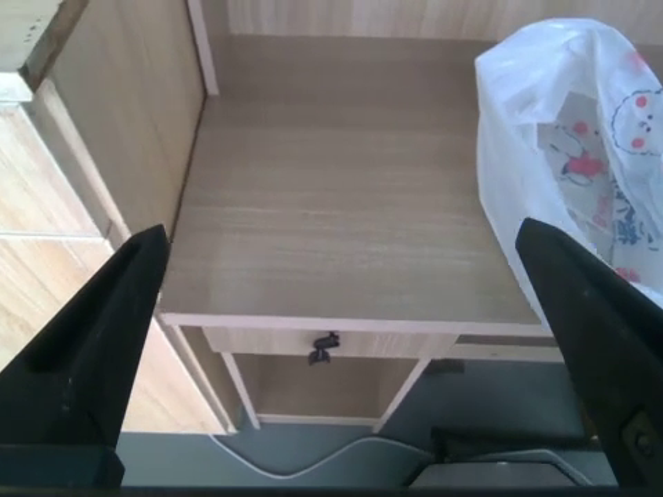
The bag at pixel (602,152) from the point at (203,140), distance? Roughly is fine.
466 millimetres.
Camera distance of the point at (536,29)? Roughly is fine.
497 millimetres.
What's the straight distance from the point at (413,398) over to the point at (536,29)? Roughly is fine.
826 millimetres.
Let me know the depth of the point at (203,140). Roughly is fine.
538 millimetres.
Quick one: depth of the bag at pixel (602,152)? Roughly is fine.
552 millimetres.
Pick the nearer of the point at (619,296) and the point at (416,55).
The point at (619,296).
